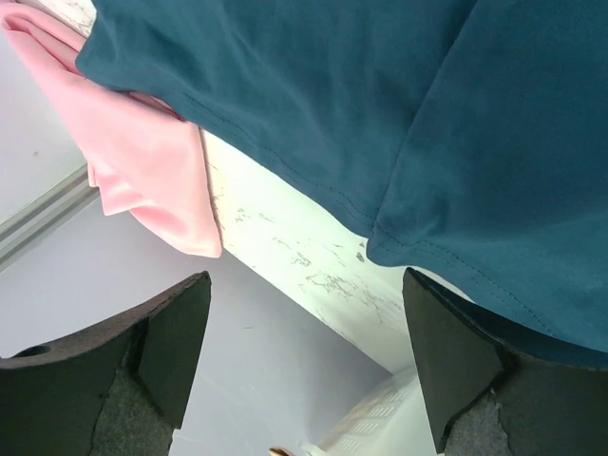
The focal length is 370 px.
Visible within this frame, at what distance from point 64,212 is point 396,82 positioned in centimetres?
48.4

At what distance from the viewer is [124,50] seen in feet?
0.661

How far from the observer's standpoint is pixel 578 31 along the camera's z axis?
0.292 feet

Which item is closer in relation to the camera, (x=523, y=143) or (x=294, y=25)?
(x=523, y=143)

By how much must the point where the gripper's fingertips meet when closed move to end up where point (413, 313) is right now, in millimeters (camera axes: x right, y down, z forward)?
(39, 11, -17)

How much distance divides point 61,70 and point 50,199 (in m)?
0.266

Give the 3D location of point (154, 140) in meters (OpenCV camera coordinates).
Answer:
(-0.111, -0.064, 0.265)

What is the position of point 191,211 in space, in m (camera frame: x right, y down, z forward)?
(-0.103, -0.016, 0.324)

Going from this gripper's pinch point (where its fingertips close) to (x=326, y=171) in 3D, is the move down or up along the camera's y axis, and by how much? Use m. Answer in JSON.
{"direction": "up", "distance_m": 0.048}

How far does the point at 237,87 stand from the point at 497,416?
171 mm

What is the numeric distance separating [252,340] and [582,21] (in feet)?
1.347

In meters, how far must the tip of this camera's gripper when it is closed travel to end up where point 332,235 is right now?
0.097

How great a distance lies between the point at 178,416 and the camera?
0.365 ft

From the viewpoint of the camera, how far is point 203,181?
0.299m

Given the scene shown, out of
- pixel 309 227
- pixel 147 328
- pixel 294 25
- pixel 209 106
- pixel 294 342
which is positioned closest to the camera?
pixel 147 328

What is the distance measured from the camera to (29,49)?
0.261 metres

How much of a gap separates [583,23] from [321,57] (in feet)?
0.275

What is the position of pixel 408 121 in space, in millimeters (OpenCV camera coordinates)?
(37, -40, 139)

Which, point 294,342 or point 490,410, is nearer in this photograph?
point 490,410

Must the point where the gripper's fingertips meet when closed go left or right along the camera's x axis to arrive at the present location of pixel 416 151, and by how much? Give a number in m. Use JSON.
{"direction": "right", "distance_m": 0.044}

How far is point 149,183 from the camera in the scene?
0.319 m

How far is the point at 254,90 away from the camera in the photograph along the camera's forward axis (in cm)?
18.1

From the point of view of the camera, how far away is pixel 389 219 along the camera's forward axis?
0.177 metres

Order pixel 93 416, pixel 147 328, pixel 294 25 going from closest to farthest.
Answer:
1. pixel 93 416
2. pixel 147 328
3. pixel 294 25

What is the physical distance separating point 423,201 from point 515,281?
0.170 ft

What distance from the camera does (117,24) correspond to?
20.2 centimetres
